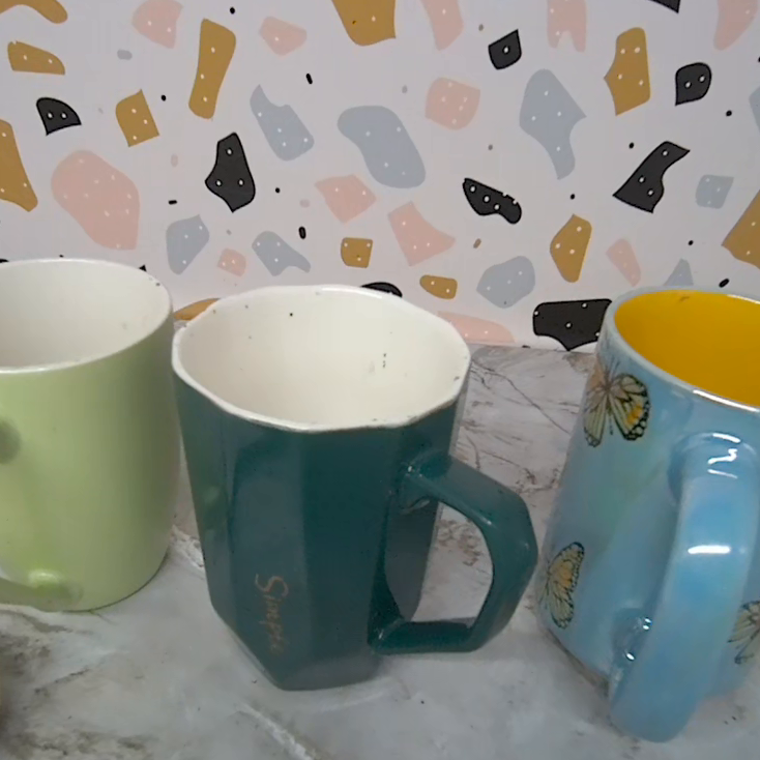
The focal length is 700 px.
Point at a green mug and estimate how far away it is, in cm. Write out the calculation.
Location: (34, 344)
Edges: (33, 260), (45, 608)
Apparent size = sqrt((45 - 33)**2 + (608 - 260)**2) = 348 px
Real size ~ 11.7 cm
Distance = focal length * real size / apparent size = 700 * 11.7 / 348 = 23.5 cm
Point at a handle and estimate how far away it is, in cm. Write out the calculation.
Location: (663, 676)
Edges: (649, 739), (736, 439)
Apparent size = sqrt((736 - 649)**2 + (739 - 439)**2) = 312 px
Real size ~ 8.2 cm
Distance = focal length * real size / apparent size = 700 * 8.2 / 312 = 18.4 cm
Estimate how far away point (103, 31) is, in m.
0.410
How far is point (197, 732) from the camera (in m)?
0.229
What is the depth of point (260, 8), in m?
0.401
